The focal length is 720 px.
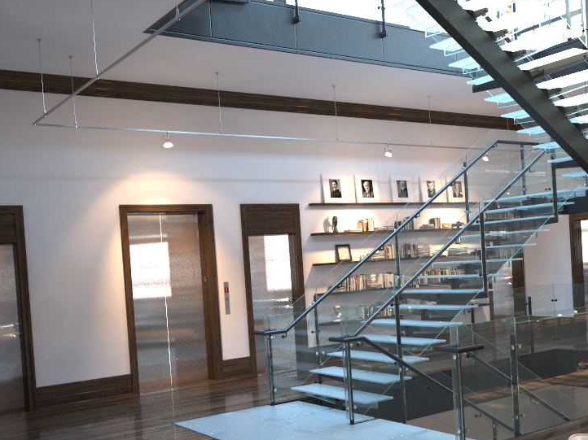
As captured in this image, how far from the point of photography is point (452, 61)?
1103 centimetres

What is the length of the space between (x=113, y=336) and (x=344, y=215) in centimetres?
455

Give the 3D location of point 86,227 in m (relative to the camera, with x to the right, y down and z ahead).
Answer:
(-2.85, 0.11, 10.02)

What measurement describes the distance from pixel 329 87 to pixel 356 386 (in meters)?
5.45

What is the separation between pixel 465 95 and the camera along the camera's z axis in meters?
12.5

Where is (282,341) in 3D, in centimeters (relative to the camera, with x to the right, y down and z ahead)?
(-15, 151, 883)

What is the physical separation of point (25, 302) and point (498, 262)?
6.10 meters

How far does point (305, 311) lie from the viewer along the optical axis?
29.4ft

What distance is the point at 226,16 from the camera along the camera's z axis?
8901 mm

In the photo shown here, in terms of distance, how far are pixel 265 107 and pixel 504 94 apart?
14.2 feet

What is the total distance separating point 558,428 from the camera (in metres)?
6.66

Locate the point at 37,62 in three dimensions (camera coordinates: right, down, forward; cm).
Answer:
(-317, -193, 919)

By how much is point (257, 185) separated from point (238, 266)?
1.35 metres

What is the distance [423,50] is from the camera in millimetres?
10706

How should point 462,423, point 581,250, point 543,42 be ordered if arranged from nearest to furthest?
1. point 462,423
2. point 543,42
3. point 581,250

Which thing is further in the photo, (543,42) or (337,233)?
(337,233)

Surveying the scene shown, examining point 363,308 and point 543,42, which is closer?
point 543,42

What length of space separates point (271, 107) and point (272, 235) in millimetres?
2056

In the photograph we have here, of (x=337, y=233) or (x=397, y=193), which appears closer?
(x=337, y=233)

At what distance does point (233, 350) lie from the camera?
1110cm

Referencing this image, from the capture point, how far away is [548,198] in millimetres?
9582

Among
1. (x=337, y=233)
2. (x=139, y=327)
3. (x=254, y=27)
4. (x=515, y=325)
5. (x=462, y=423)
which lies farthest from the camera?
(x=337, y=233)

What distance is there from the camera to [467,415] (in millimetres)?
6150
